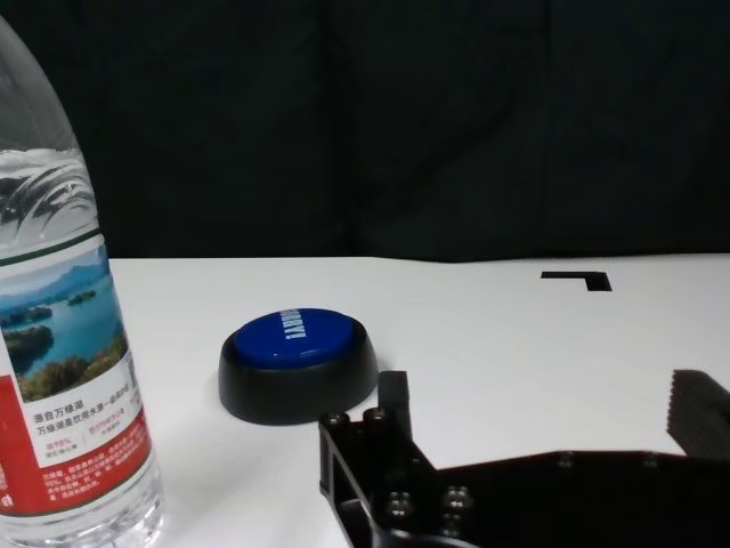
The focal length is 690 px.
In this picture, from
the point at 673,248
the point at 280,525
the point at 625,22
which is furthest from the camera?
the point at 673,248

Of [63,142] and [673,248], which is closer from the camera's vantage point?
[63,142]

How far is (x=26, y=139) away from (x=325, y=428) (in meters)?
0.134

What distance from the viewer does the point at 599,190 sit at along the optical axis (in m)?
0.524

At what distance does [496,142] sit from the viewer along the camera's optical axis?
0.529 m

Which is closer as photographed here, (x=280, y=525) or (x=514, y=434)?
(x=280, y=525)

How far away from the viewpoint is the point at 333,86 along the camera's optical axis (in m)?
0.561

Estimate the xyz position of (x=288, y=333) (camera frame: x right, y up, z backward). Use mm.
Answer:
(-46, -26, -360)

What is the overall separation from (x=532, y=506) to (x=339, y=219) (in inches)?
20.55

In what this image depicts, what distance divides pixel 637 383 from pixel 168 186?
42.5 centimetres

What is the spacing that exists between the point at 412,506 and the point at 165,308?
0.446 metres

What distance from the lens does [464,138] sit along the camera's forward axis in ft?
1.754

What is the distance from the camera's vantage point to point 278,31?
0.546 m

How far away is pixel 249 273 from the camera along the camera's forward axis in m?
0.585

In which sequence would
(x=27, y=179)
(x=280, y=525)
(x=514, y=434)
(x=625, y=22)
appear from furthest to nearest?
(x=625, y=22), (x=514, y=434), (x=280, y=525), (x=27, y=179)

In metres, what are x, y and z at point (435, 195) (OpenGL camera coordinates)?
(0.048, 0.071, -0.559)

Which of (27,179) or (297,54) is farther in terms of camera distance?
(297,54)

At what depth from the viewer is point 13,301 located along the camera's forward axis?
0.211 meters

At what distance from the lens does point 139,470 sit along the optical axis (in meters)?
0.259

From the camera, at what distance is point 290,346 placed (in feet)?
1.148

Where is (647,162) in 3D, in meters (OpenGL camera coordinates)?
(0.198, 0.088, -0.508)

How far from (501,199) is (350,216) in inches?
5.45

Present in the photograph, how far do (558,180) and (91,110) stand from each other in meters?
0.385
